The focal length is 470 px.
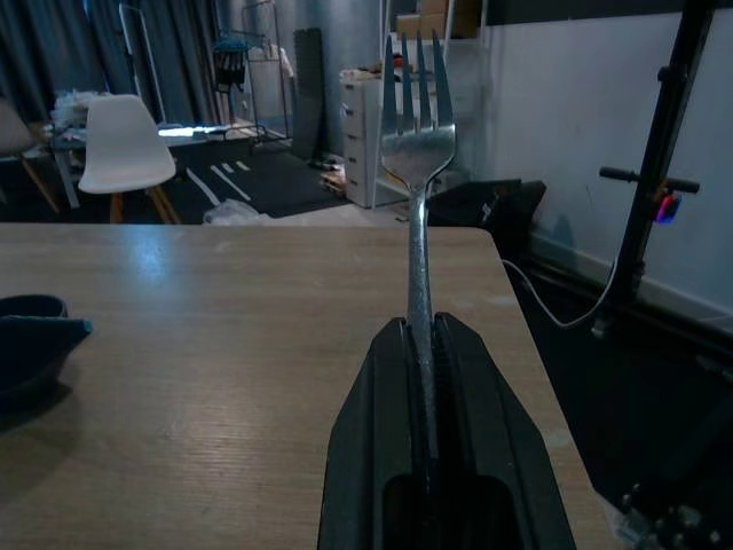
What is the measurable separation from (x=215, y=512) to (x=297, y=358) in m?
0.137

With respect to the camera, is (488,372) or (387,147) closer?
(488,372)

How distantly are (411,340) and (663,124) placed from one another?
128.0 centimetres

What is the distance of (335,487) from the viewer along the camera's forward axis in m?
0.066

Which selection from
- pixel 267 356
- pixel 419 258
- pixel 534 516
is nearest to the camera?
pixel 534 516

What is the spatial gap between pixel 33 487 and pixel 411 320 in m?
0.297

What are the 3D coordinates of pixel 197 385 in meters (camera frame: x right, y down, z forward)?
(-0.130, 0.089, 0.354)

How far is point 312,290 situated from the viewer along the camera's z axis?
0.472 meters

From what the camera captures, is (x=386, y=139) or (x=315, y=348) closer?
(x=386, y=139)

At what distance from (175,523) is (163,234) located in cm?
42.6

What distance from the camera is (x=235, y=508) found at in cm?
26.3

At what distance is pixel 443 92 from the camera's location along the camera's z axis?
0.498 feet

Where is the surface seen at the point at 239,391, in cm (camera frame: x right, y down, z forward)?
(-9.6, 9.1, 34.8)

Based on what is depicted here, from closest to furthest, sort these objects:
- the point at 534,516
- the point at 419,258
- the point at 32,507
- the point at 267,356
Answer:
the point at 534,516
the point at 419,258
the point at 32,507
the point at 267,356

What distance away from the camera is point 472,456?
0.068 meters

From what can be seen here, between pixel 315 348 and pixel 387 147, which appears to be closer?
pixel 387 147

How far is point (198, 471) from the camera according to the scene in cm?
28.6

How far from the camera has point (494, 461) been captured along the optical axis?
6.7 cm

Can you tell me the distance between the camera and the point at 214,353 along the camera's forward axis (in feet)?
1.265

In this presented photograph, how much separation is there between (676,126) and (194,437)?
4.087 feet

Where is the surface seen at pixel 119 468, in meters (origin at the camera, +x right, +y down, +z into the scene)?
(-0.155, 0.124, 0.289)

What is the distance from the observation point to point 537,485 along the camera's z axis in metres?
0.065
